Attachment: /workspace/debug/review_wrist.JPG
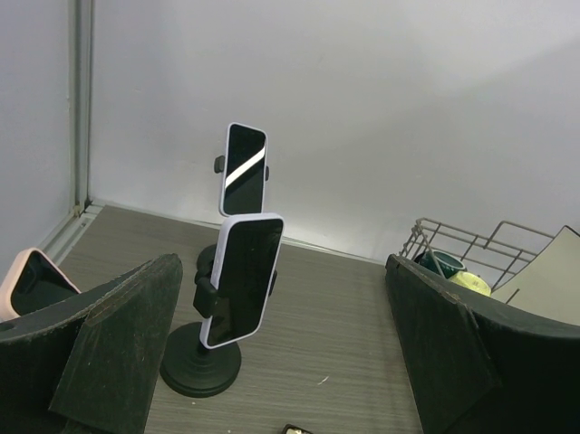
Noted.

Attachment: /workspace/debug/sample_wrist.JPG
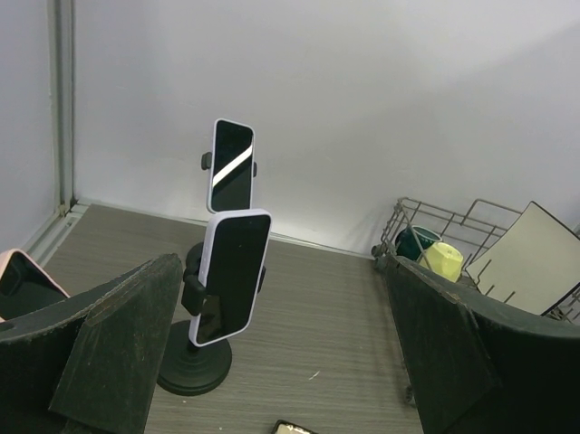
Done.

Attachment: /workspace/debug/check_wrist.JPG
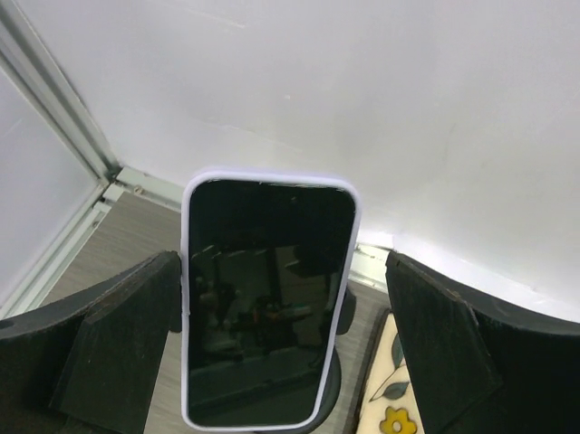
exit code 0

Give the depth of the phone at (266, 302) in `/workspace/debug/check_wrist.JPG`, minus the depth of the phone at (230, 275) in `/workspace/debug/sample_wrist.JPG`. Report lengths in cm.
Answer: -20 cm
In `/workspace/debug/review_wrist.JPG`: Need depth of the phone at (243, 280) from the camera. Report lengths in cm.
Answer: 36 cm
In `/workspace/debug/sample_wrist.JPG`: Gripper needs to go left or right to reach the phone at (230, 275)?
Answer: left
